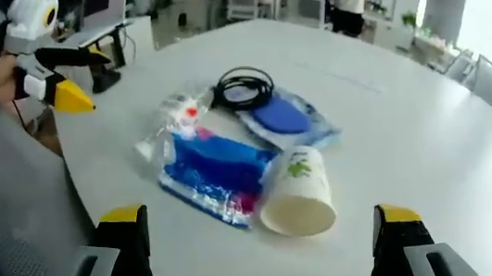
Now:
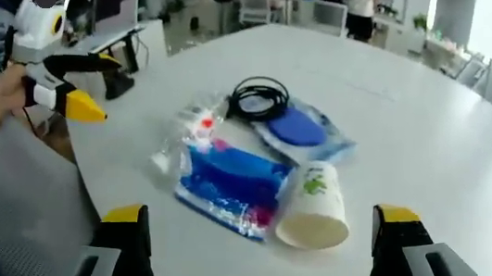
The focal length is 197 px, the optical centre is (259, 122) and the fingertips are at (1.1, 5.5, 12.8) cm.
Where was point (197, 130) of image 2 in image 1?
[181, 118]
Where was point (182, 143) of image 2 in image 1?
[166, 131]
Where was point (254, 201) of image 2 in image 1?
[238, 187]
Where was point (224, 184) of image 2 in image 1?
[208, 171]
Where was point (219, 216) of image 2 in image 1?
[203, 203]
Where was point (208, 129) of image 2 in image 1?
[193, 118]
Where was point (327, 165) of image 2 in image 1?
[312, 149]
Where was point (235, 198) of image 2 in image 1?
[219, 185]
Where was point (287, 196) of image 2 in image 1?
[271, 181]
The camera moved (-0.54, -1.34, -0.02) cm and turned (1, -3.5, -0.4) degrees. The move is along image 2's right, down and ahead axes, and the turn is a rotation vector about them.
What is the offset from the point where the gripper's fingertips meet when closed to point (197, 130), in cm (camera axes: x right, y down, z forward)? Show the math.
Match in image 1: (181, 118)
Lens distortion: small
Without the rotation = (181, 118) rotated by (-1, 3.5, 0.4) degrees = (195, 121)
Parallax in y = 121 − 130 = -9 px, too small to triangulate
Depth by eye ≈ 26.6 cm
Right of the camera ≈ -8.7 cm
Down from the camera ≈ 1.1 cm
From the fingertips = (right, down, depth) − fingertips = (-8.7, 1.1, 26.6) − (1.1, 5.5, 12.8) = (-9.8, -4.4, 13.8) cm
If I closed now, would that point be between the fingertips? no
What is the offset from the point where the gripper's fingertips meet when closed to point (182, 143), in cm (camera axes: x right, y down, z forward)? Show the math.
Match in image 1: (166, 131)
Lens distortion: small
Without the rotation = (166, 131) rotated by (-1, 3.5, 0.4) degrees = (180, 134)
Parallax in y = 134 − 143 = -9 px, too small to triangulate
Depth by eye ≈ 24.6 cm
Right of the camera ≈ -10.3 cm
Down from the camera ≈ 2.8 cm
From the fingertips = (right, down, depth) − fingertips = (-10.3, 2.8, 24.6) − (1.1, 5.5, 12.8) = (-11.4, -2.7, 11.8) cm
If I closed now, would that point be between the fingertips? no
